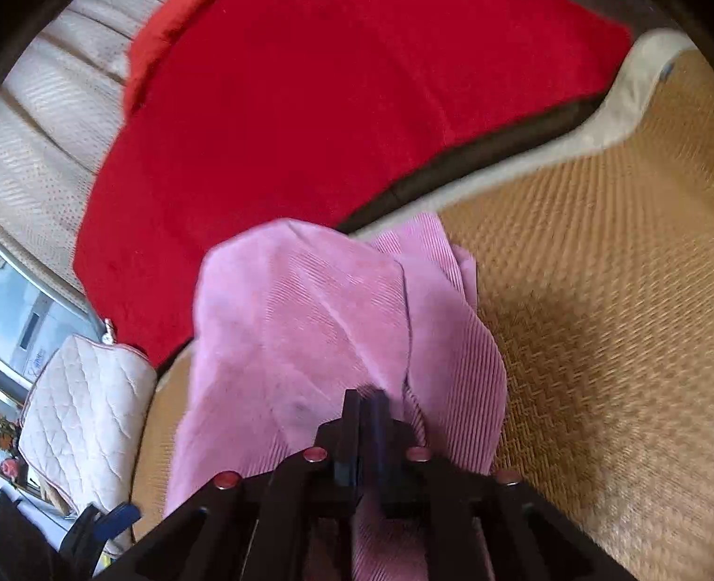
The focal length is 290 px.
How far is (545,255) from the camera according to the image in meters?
0.169

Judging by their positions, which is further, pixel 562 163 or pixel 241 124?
pixel 241 124

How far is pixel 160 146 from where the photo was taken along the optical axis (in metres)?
0.403

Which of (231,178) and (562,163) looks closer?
(562,163)

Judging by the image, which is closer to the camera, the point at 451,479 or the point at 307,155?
the point at 451,479

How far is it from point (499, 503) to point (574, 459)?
84 mm

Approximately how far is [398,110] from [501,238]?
20.9cm

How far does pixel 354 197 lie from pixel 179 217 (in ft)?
1.117

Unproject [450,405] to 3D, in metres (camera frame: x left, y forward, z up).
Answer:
(-0.046, 0.128, -0.056)

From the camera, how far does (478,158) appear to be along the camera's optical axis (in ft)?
0.937

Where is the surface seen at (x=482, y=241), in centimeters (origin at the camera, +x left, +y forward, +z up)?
(-9.9, 21.1, 4.0)

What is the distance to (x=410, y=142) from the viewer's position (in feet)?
1.006

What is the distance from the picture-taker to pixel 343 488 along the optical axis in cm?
6.8

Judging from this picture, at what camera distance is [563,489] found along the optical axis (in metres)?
0.086

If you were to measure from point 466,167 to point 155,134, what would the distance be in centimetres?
54.0

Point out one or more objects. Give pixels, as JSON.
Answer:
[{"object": "white quilted bag", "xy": [84, 404]}, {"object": "mat", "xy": [614, 319]}, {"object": "pink garment", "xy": [318, 328]}, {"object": "beige cushioned backrest", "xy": [41, 131]}]

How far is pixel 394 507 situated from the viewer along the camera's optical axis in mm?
61

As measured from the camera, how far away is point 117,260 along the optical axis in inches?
21.28
